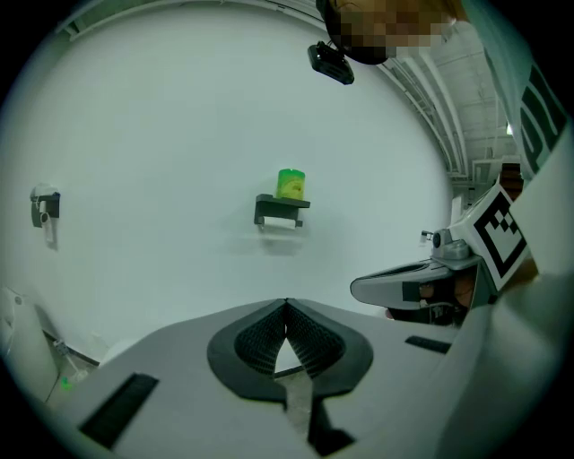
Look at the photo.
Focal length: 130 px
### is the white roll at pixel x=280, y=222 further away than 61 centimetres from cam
no

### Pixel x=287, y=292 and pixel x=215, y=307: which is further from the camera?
pixel x=287, y=292

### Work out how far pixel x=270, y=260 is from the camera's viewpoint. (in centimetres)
52.5

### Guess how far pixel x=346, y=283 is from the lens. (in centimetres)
69.3

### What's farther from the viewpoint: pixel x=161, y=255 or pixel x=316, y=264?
pixel x=316, y=264

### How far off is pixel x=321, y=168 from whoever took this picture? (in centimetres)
54.1

